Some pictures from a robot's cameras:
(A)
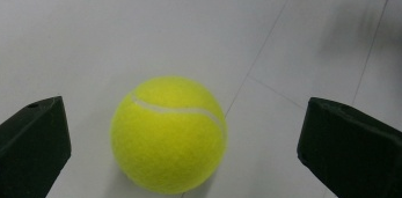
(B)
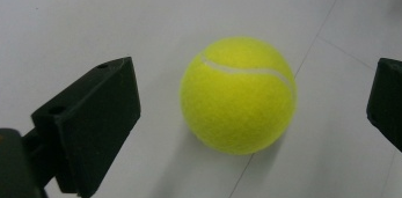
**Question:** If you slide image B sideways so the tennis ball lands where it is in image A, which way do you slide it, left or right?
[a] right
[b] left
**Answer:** [b] left

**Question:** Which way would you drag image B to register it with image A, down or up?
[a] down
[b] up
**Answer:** [a] down

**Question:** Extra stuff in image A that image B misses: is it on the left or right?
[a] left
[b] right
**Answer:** [b] right

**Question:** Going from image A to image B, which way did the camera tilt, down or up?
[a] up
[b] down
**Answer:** [b] down

